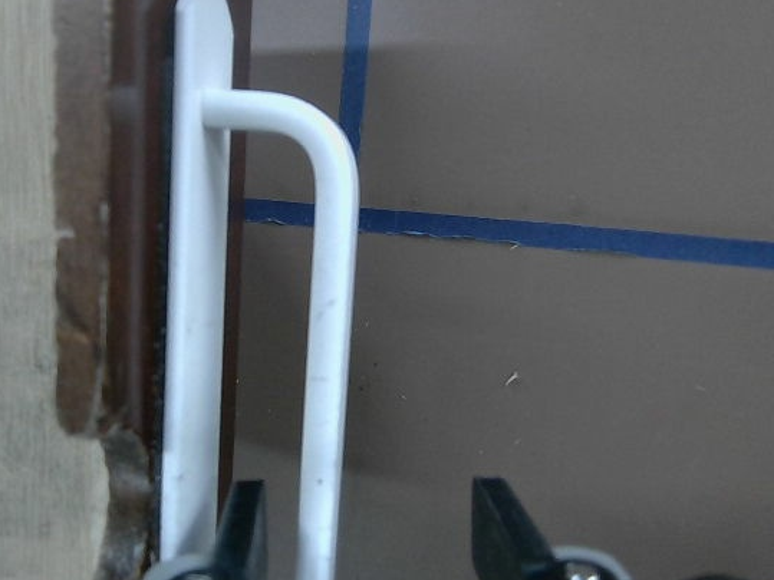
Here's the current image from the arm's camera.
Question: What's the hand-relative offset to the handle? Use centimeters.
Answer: Left: 3.3 cm, up: 9.4 cm, back: 1.8 cm

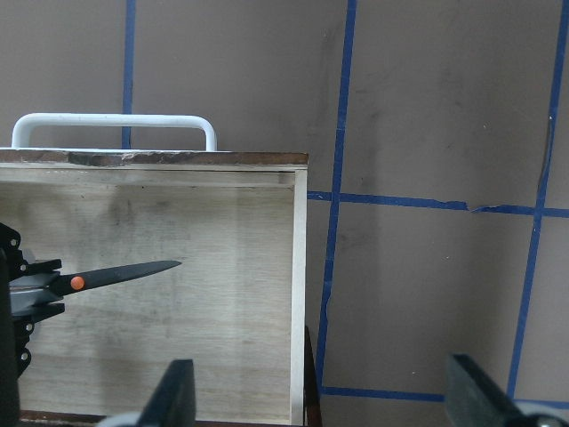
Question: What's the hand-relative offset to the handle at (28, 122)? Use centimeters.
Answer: Left: 22.4 cm, up: 11.7 cm, forward: 18.8 cm

